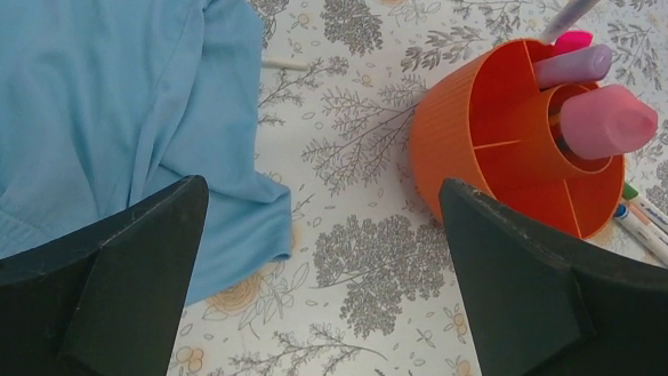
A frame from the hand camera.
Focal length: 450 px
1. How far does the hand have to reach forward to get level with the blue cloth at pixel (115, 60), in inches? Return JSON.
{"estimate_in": 5.4}
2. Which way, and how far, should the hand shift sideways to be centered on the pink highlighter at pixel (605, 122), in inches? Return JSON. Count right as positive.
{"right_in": 6.3}
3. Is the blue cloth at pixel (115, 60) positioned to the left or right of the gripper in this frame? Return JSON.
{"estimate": "left"}
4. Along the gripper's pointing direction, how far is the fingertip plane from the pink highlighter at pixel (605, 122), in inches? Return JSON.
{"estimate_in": 3.4}
